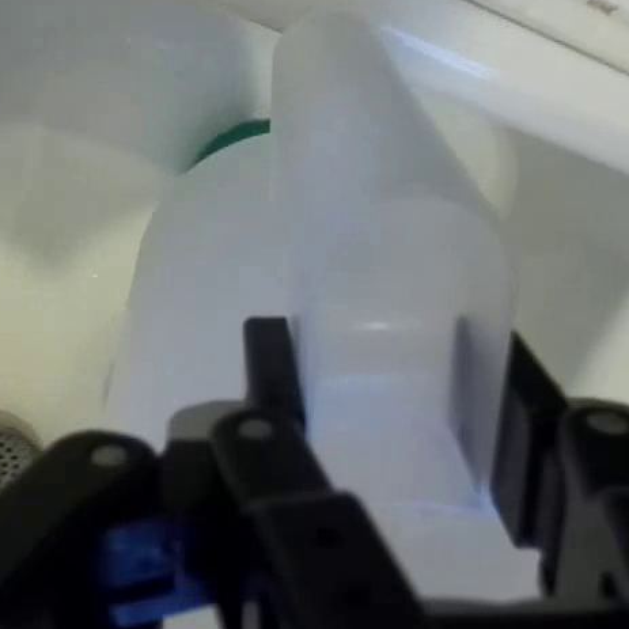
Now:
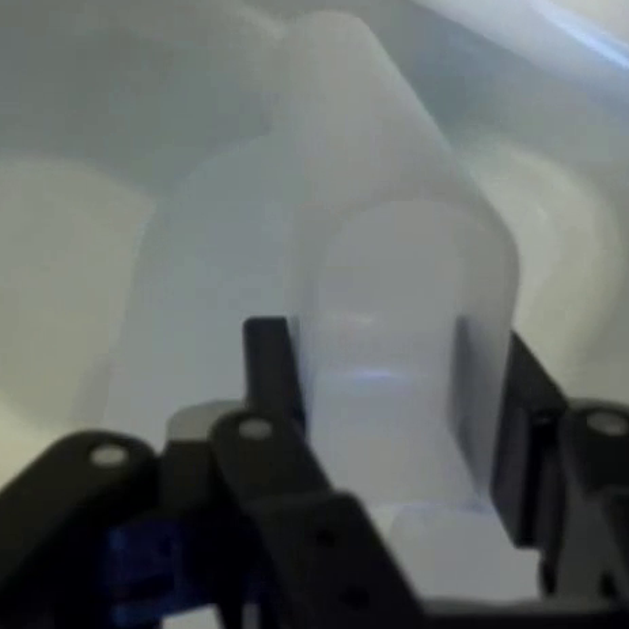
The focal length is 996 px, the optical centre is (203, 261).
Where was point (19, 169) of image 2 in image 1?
out of view
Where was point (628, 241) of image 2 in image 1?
[520, 161]
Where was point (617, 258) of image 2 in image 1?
[513, 174]
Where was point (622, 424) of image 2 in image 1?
on the gripper
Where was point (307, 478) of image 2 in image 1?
on the gripper
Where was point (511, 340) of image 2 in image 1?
on the gripper
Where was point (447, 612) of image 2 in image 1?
on the gripper
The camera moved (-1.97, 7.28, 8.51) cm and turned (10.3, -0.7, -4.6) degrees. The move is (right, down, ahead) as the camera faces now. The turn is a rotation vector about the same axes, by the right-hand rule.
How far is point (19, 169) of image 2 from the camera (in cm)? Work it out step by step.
In image 1: out of view, so can't triangulate
Estimated depth ≈ 51.4 cm
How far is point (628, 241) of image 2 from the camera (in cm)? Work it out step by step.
In image 1: (520, 161)
Lens distortion: small
Corrected for the turn = (520, 161) rotated by (-10.3, 0.7, 4.6) degrees = (533, 367)
Disparity in y = 367 − 241 = 126 px
Pixels from centre = 367 − 261 = 106 px
Depth = (focal length × move down − pixels from centre × move ahead) / disparity = (996 × 7.28 − 106 × 8.51) / 126 = (7250.88 − 902.06) / 126 = 6348.82 / 126 = 50.4 cm
